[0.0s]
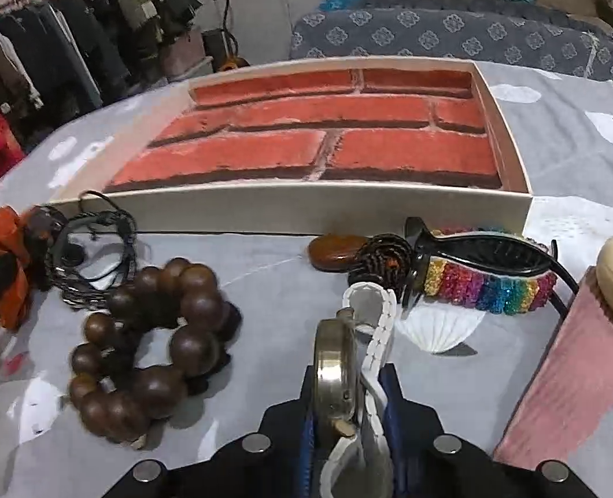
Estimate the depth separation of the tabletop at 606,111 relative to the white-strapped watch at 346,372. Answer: Just about 168 mm.
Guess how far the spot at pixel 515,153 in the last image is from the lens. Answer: About 163 mm from the camera.
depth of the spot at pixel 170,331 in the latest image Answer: Somewhere near 161 mm.
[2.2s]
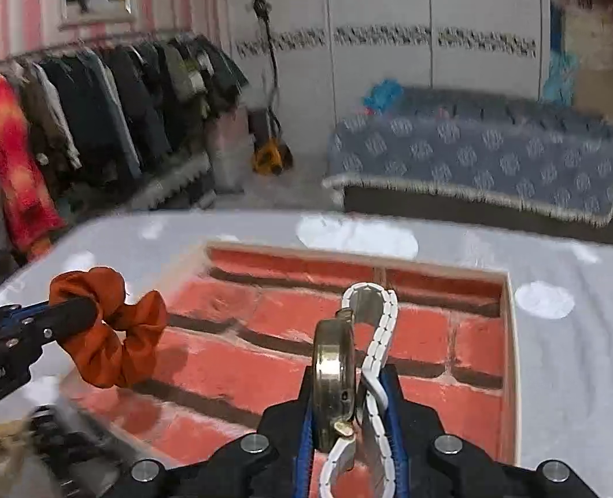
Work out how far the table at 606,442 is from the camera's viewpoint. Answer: Close to 147 mm.
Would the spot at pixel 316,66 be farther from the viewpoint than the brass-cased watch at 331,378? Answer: yes
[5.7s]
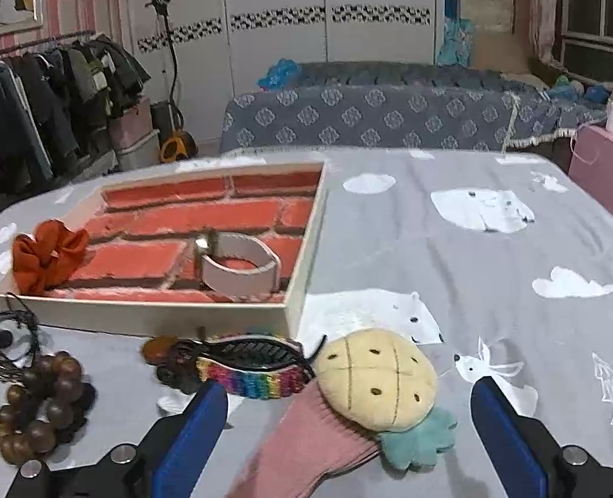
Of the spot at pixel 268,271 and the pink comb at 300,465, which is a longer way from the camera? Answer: The spot at pixel 268,271.
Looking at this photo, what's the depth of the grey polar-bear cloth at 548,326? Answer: It's roughly 195 mm from the lens.
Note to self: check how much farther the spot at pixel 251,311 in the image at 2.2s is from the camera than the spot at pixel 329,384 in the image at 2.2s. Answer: My estimate is 235 mm.
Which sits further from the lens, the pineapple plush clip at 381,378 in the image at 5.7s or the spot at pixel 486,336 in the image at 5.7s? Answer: The spot at pixel 486,336 in the image at 5.7s lies farther out.
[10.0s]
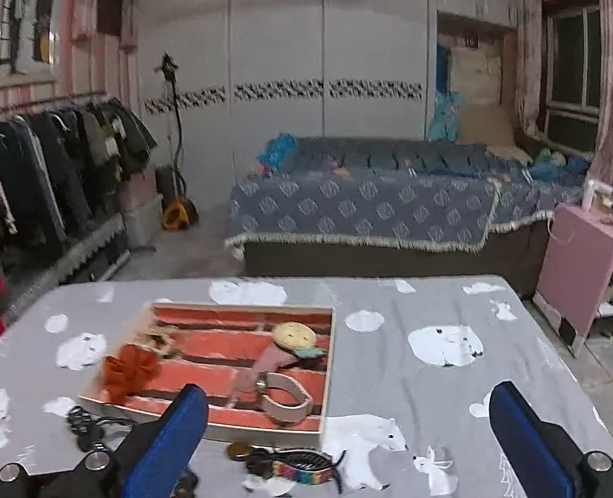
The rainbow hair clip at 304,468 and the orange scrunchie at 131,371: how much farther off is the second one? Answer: About 118 mm.
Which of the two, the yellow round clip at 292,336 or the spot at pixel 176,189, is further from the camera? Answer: the spot at pixel 176,189
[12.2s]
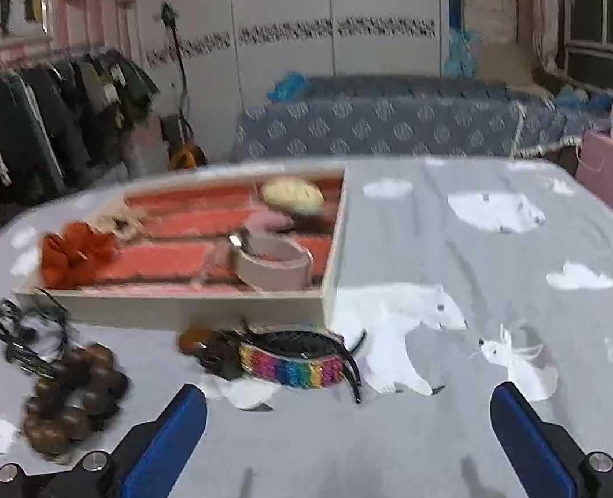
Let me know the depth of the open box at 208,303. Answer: About 232 mm.
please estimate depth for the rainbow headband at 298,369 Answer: 191 mm, roughly.
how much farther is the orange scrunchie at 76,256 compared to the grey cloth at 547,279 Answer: The orange scrunchie at 76,256 is 76 mm farther back.
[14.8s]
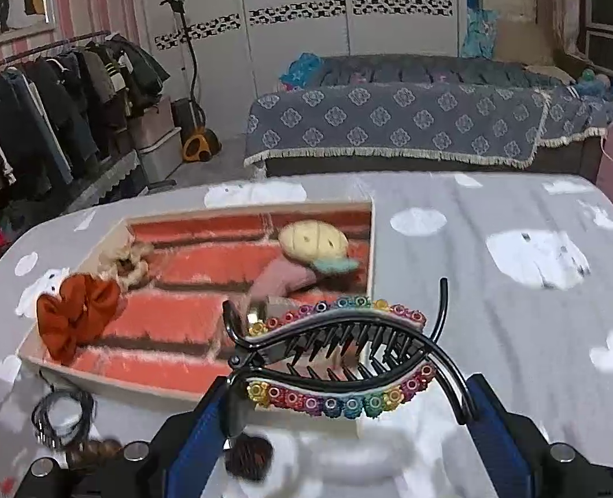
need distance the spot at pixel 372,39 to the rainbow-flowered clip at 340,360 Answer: ~3404 mm
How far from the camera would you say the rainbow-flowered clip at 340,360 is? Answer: The depth is 120 mm.
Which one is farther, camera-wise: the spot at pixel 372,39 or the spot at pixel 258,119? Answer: My answer is the spot at pixel 372,39.
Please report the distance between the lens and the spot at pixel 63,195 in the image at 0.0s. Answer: It's about 247 mm away.
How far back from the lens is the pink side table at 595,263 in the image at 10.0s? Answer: 1249 mm or so.
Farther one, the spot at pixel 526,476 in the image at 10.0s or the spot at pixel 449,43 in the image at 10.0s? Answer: The spot at pixel 449,43 in the image at 10.0s is the more distant one.
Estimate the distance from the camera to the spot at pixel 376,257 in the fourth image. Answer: 1688 mm.
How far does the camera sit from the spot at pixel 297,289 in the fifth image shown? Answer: That's 264 mm.
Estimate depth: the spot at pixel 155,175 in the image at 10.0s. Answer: 3218 mm from the camera.
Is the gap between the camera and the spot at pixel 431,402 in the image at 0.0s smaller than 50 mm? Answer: no
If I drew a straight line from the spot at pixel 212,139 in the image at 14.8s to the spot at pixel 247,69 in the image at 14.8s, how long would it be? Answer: It's about 770 mm.
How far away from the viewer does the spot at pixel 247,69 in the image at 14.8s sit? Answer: About 3086 mm.
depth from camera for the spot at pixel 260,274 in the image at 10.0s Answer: 1733 mm.
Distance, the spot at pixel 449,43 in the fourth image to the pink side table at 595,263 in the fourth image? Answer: Best guess: 2891 mm.
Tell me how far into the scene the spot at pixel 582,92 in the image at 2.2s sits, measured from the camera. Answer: Roughly 2301 mm from the viewpoint.
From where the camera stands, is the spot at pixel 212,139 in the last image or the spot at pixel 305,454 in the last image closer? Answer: The spot at pixel 305,454 in the last image, by the look of it.
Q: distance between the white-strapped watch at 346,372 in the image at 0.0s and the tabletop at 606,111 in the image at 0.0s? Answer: Best guess: 399 mm.
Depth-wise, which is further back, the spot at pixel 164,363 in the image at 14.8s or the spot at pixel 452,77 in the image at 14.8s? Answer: The spot at pixel 452,77 in the image at 14.8s is more distant.
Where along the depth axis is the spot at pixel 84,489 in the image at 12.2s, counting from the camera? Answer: That's 52 mm.
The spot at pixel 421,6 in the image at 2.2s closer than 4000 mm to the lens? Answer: yes
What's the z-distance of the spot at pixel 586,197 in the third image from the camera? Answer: Around 339 mm.
